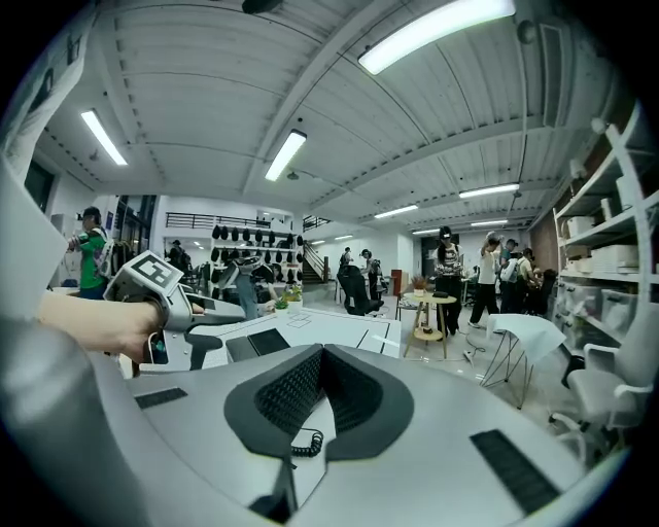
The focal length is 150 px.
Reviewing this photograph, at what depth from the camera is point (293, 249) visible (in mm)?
3572

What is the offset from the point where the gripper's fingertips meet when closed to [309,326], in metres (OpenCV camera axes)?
(-0.063, 0.191, 0.513)

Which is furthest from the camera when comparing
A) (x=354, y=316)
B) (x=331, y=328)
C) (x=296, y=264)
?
(x=296, y=264)

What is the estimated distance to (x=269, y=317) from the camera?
2.321ft

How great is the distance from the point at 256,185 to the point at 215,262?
6.267ft

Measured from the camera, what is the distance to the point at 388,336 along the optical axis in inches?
20.08

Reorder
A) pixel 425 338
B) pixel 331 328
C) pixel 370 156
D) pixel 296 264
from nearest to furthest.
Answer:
pixel 331 328, pixel 425 338, pixel 370 156, pixel 296 264

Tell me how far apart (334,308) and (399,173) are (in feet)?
10.917

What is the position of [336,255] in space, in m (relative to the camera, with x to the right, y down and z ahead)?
(0.345, -0.421, 5.421)

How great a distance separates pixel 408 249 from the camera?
494.7 cm

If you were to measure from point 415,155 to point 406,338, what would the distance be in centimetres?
277.5

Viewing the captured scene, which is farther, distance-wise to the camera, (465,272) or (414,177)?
(465,272)

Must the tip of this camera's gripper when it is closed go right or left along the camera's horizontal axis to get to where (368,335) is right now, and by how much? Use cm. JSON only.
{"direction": "right", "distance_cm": 15.9}

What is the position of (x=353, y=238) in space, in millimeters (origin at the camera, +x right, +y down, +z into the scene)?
(925, -1000, 5163)

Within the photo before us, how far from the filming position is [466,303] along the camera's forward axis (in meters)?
3.485

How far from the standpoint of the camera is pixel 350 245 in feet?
17.096

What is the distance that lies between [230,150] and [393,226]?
4.695 metres

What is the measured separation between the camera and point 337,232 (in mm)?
5074

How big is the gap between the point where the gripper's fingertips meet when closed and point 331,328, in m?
0.532

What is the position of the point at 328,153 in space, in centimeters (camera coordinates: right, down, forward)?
(4.3, -183.8, 218.0)

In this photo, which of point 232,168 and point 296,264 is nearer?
point 232,168

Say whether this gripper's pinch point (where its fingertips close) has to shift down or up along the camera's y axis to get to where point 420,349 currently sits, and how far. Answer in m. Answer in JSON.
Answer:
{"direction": "down", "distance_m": 0.998}

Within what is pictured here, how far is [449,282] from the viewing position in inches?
73.07

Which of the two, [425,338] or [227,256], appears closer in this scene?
[425,338]

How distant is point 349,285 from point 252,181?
2.930m

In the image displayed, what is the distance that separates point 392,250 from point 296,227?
3.078 metres

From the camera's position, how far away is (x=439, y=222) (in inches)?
177.43
